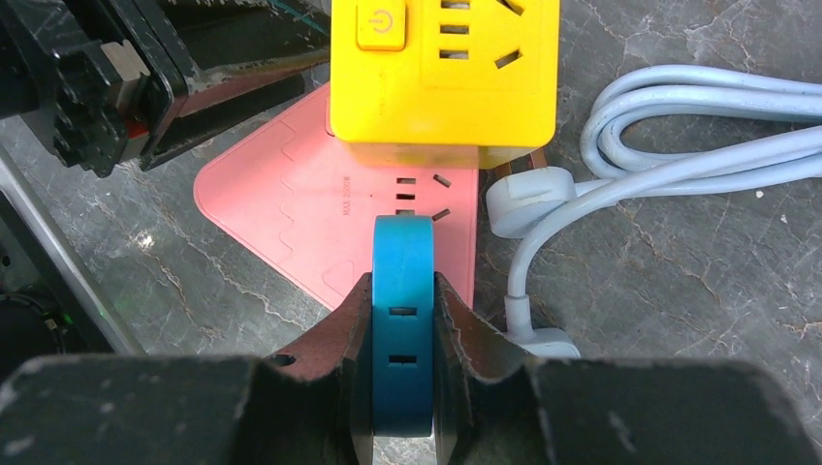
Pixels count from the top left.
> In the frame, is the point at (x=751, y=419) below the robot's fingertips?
yes
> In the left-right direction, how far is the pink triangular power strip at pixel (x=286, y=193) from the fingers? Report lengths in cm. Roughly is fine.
5 centimetres left
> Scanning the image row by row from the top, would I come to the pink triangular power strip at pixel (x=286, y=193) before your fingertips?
yes
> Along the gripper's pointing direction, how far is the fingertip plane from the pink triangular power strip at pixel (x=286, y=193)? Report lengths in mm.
37 millimetres
